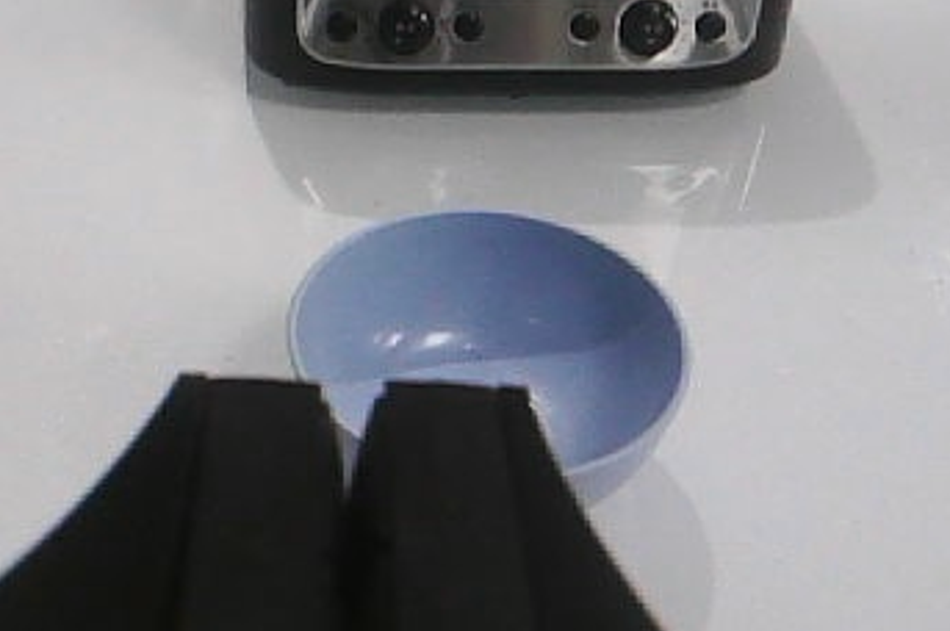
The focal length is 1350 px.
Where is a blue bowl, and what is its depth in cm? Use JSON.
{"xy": [477, 300], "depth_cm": 51.5}
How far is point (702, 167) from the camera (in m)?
0.630
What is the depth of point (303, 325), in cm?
46.4
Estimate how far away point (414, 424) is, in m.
0.108
